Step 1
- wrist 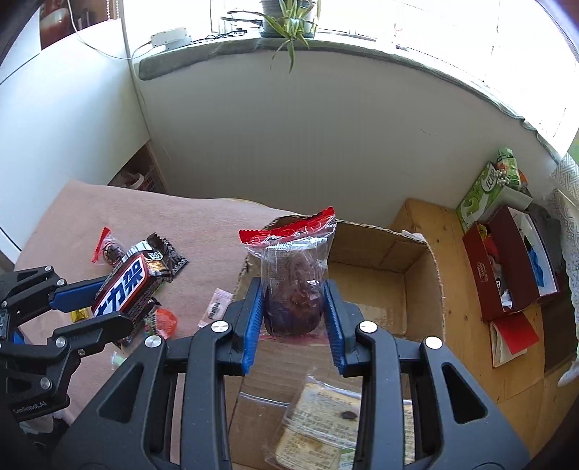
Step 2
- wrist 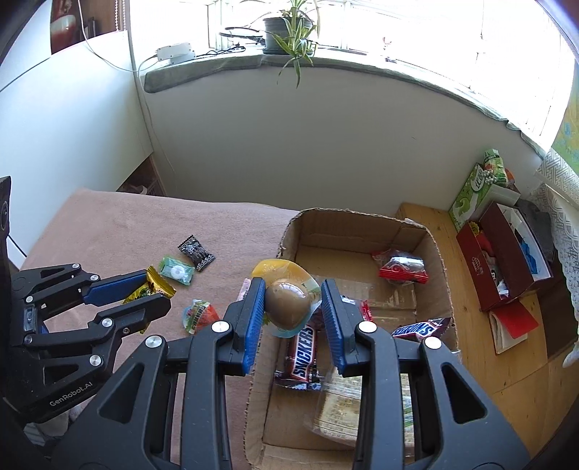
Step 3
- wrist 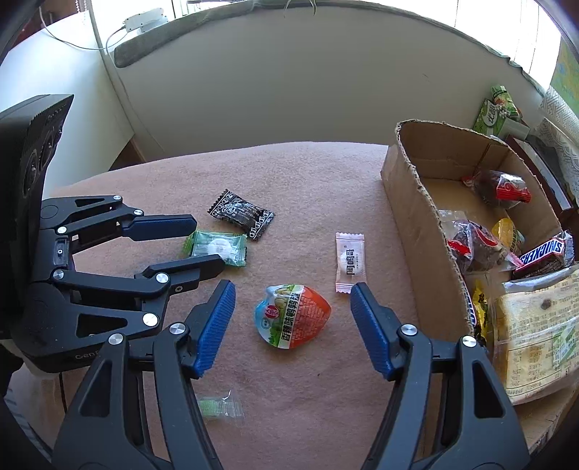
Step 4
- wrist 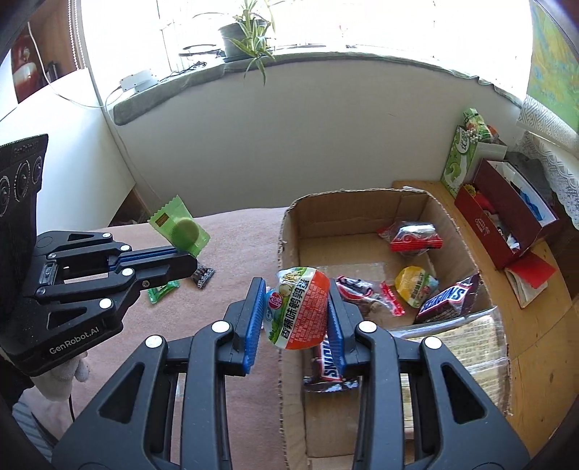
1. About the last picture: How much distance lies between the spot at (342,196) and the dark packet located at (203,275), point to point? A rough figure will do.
Close to 19 centimetres.
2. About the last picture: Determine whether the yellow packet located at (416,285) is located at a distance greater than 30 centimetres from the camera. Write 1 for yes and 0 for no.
0
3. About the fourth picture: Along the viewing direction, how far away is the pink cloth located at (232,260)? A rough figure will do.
It's about 26 centimetres away.
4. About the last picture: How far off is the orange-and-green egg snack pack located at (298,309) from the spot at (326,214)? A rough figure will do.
~17 centimetres
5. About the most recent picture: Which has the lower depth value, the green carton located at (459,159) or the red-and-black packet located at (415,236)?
Pretty sure it's the red-and-black packet.
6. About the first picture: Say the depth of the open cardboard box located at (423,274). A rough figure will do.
Looks like 19 centimetres.
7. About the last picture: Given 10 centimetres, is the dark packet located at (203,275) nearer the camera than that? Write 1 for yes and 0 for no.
0
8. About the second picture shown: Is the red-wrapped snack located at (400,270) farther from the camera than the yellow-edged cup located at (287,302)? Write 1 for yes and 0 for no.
1
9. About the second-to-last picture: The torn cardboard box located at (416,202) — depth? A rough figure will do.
12 centimetres or so.
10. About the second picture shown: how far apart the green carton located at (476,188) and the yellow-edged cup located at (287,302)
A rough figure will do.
That's roughly 79 centimetres.
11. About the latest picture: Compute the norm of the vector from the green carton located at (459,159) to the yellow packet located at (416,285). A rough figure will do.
About 66 centimetres, straight-line.
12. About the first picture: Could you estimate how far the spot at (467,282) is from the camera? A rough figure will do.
49 centimetres from the camera.
